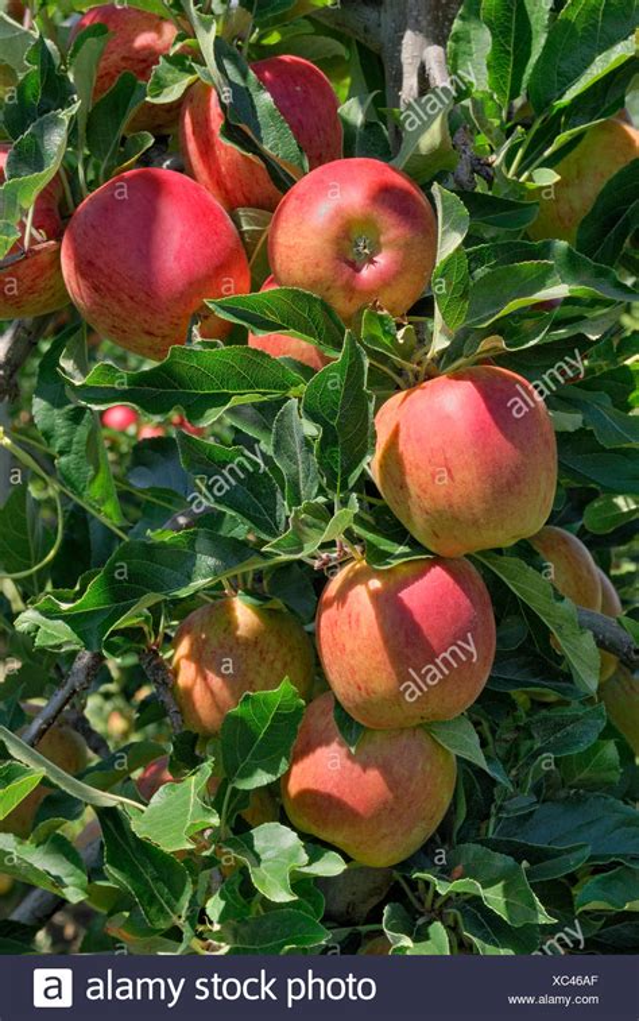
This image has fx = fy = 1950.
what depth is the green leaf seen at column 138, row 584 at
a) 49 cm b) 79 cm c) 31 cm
b
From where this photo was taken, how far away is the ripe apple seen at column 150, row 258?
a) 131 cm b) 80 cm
b
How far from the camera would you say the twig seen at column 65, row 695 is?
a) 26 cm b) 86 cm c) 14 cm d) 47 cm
b
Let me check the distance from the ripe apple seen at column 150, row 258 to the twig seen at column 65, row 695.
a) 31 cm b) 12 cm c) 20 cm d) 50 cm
c
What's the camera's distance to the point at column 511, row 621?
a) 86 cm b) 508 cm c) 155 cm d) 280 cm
a
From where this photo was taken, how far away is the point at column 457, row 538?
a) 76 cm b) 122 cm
a
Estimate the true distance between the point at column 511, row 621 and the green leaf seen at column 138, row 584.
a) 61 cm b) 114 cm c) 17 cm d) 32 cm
c
